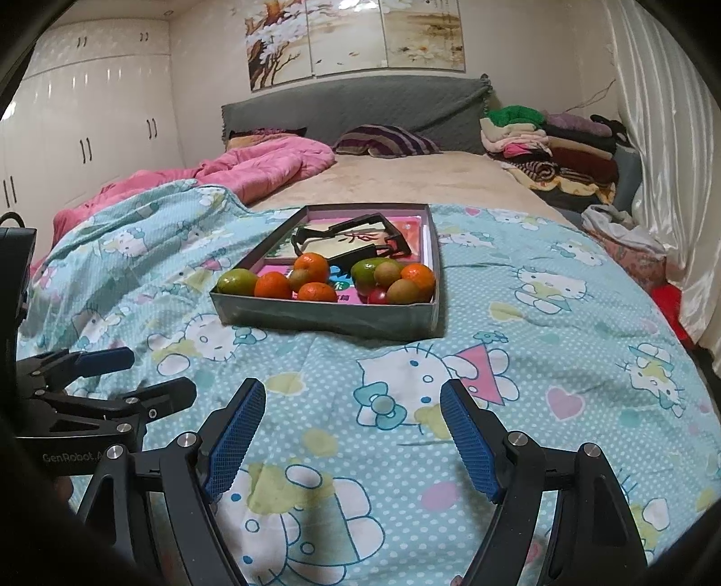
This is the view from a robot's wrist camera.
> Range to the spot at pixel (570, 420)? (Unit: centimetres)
It's roughly 14.3 cm from the lens.
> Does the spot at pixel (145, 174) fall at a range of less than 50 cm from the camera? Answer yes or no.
No.
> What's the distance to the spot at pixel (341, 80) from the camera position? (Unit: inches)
61.7 in, roughly.
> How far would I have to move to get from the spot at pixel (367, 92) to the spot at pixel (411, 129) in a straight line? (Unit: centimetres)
I'd say 43.8 cm.
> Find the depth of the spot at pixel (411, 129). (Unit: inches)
64.5 in.
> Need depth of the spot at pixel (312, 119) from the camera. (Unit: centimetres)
Maybe 173.5 cm.
